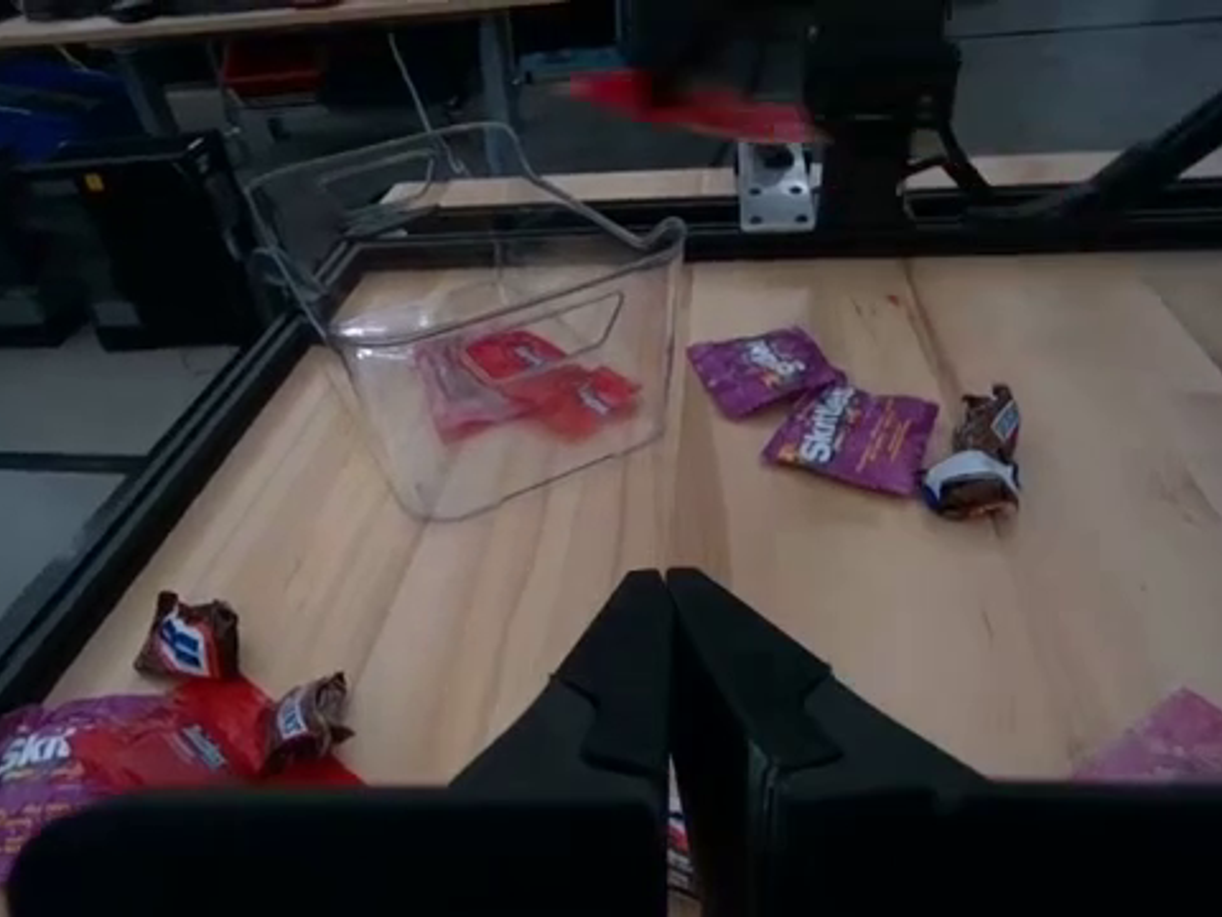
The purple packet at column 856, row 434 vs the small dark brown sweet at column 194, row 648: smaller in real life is the small dark brown sweet.
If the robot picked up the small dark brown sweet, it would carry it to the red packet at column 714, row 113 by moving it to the right in the frame.
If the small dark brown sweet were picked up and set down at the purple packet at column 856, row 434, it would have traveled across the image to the right.
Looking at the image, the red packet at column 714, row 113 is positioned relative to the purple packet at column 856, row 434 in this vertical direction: up.
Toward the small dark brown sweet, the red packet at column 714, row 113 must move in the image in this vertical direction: down.
